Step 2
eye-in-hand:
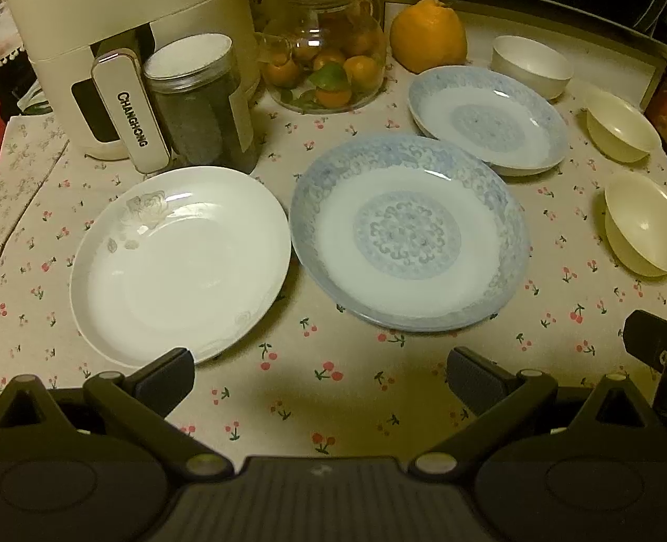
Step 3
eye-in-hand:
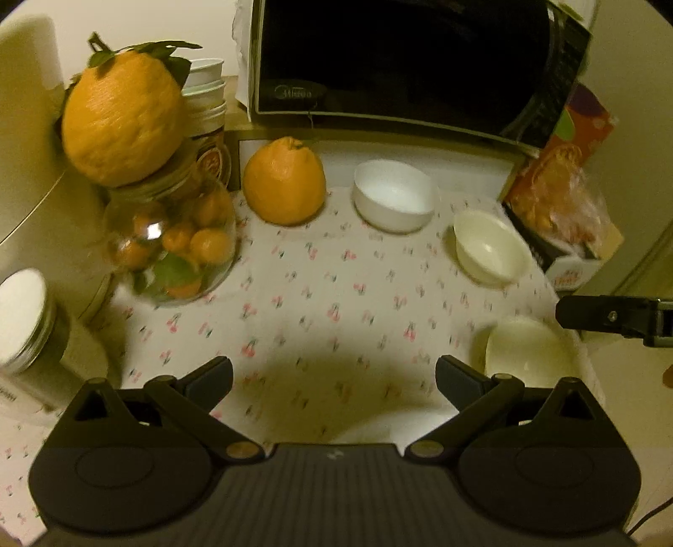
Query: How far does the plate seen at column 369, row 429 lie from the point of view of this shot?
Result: 23.4 centimeters
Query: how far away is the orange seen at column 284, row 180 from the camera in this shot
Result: 30.7 centimeters
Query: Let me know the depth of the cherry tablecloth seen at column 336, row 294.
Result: 31.2 centimeters
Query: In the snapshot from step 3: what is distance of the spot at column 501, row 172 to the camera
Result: 48.3 centimeters
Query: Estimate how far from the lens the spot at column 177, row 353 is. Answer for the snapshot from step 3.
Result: 24.3 centimeters
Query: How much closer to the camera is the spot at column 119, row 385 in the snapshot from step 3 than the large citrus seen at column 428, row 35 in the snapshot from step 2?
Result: 16.4 centimeters
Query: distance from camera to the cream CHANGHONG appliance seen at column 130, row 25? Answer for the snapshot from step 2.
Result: 23.9 centimeters
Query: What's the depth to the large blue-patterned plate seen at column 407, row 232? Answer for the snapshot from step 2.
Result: 29.2 centimeters
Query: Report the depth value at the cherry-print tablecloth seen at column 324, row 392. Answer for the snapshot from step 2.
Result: 23.6 centimeters
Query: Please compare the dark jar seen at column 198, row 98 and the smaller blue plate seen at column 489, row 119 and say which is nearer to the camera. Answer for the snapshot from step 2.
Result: the dark jar
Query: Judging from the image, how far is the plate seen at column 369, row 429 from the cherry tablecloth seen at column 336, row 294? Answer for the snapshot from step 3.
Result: 13.6 centimeters
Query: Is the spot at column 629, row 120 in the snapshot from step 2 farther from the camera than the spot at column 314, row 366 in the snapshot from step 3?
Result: yes
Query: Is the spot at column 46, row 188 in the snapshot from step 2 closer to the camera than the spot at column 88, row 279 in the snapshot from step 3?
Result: no
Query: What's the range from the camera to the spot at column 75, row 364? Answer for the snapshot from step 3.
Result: 15.6 centimeters
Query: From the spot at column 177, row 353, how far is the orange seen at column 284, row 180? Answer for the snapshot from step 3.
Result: 19.8 centimeters
